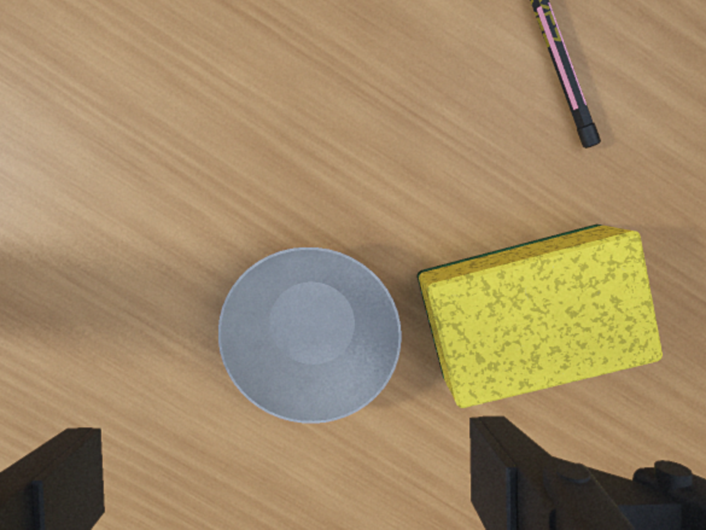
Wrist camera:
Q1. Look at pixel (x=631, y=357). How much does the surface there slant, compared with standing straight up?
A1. About 89°.

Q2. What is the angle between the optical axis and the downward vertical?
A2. About 11°.

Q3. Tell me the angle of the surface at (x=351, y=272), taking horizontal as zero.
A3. About 47°.

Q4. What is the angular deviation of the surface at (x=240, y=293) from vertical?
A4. About 41°.

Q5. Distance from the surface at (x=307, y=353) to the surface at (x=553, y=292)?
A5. About 0.148 m.

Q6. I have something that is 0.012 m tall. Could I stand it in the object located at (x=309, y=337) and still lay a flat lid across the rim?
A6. Yes.

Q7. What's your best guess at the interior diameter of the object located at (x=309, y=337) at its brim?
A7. About 0.103 m.

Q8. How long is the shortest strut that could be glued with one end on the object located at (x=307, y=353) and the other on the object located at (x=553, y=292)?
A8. About 0.018 m.

